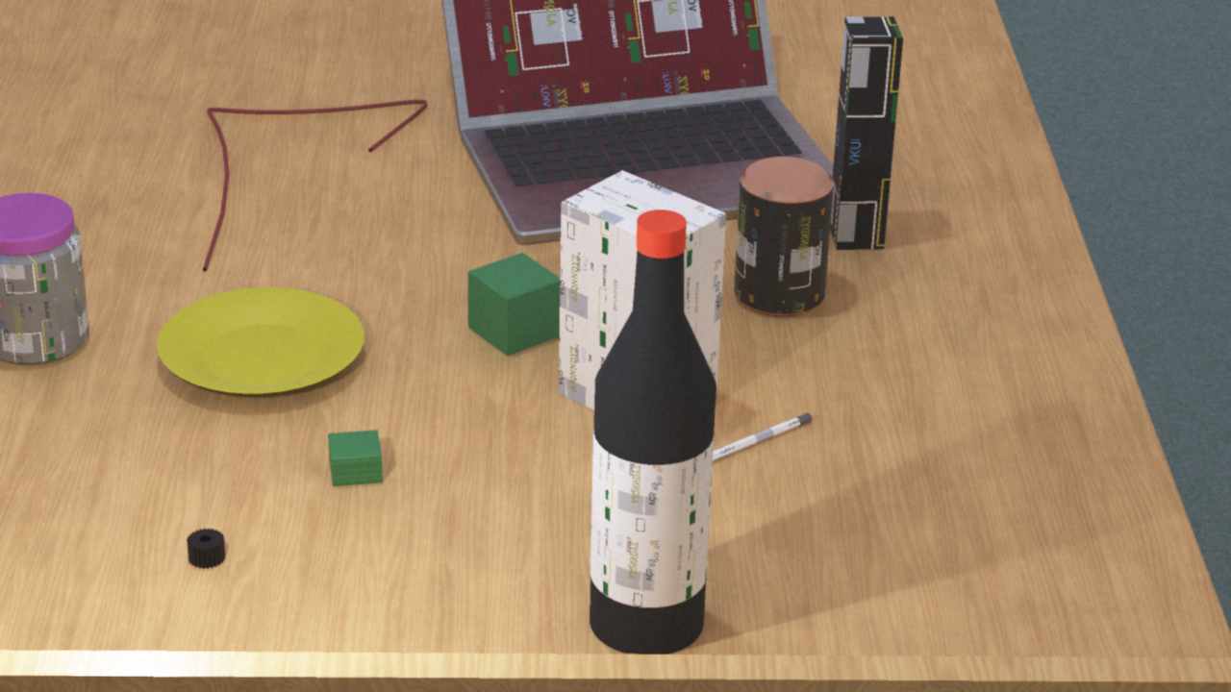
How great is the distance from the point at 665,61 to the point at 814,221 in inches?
15.41

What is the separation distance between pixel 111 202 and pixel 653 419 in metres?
0.778

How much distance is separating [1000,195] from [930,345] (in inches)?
10.67

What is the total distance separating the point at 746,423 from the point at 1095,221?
199.1cm

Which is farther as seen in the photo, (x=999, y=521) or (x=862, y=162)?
(x=862, y=162)

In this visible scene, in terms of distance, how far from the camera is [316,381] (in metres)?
1.859

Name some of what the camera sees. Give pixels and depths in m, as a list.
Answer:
- can (783,235): 1.949 m

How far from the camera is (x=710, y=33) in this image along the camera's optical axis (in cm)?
229.9

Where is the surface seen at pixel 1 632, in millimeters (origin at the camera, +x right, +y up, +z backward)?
(-400, -187, -1622)

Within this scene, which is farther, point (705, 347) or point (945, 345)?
point (945, 345)

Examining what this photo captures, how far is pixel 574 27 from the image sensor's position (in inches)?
89.23

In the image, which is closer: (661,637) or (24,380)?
(661,637)

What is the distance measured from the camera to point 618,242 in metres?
1.777

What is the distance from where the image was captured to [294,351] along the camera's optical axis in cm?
192.2

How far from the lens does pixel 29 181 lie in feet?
7.084

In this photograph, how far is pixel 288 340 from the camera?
1935 millimetres

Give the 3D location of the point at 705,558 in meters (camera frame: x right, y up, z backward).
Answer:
(0.058, -0.138, -1.609)

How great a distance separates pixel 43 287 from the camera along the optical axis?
186.6cm
